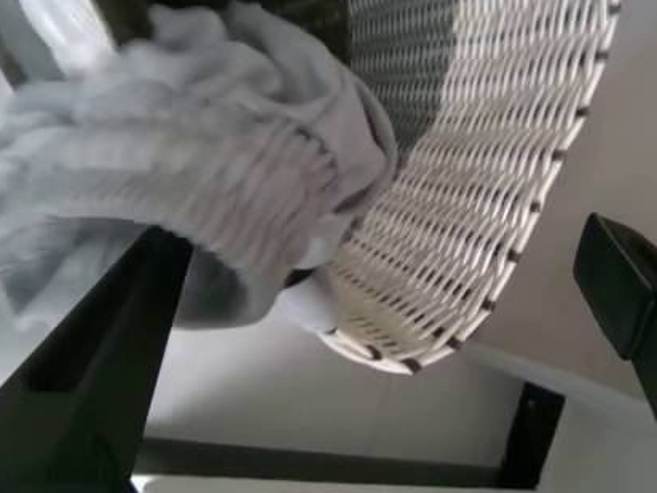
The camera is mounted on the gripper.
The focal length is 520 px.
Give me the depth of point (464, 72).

Maybe 38.7 centimeters.

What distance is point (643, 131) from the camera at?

About 77.6 centimeters from the camera.

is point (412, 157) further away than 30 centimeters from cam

Yes

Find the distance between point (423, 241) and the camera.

About 35.5 centimeters from the camera.

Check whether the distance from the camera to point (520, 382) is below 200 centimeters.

Yes

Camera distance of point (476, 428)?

I'd say 99.8 centimeters.

